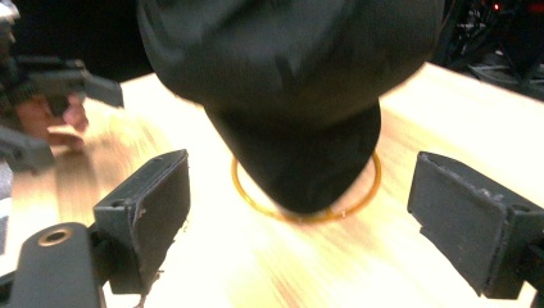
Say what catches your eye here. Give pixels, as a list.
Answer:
- cap [289,82]

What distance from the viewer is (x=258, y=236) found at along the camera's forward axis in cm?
24.3

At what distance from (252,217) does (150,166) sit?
0.606ft

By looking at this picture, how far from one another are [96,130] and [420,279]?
16.40 inches

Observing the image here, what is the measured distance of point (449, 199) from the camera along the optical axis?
3.03 inches

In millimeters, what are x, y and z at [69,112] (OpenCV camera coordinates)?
(-220, -45, 302)

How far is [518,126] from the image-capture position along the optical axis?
13.21 inches

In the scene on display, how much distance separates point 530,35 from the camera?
1332 millimetres

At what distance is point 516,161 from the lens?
0.293m

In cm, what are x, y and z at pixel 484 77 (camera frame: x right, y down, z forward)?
(123.5, -44.2, 160.5)

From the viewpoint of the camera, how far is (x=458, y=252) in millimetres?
74

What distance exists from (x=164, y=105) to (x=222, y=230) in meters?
0.254

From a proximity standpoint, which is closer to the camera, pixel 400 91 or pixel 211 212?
pixel 211 212

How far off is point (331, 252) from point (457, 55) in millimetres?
1810

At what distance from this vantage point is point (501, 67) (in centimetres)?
165.1

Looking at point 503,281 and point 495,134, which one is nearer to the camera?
point 503,281

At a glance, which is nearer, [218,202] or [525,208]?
[525,208]

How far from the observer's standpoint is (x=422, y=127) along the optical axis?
34.5 centimetres
